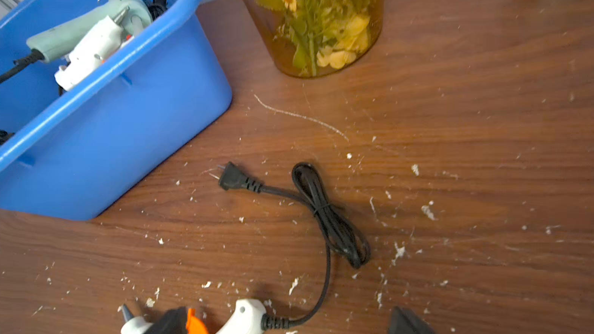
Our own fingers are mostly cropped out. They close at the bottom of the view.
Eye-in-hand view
Which way, up or down in its own camera frame, should the end effector shift to point directly at the blue storage box @ (91, 138)? Answer: up
Can you see if the blue storage box @ (91, 138) is left of the fingertips? Answer: yes
Quick check: fingertips to the blue storage box @ (91, 138), along the approach axis, how far? Answer: about 17.7 cm
